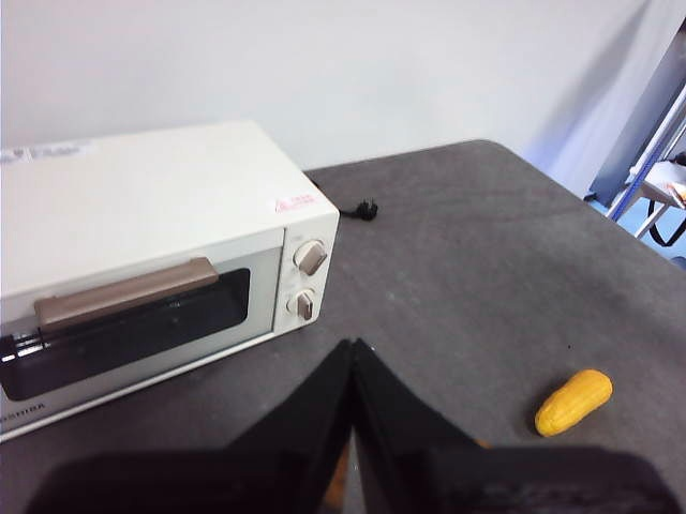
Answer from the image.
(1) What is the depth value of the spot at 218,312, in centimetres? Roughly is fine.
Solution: 51 cm.
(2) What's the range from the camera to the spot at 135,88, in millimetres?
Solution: 673 mm.
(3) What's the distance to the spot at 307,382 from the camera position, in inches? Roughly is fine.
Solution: 4 in.
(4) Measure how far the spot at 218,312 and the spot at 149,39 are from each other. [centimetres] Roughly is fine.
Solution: 39 cm.
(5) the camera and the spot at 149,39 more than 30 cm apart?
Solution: Yes.
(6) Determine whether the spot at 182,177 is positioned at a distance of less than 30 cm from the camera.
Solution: No.
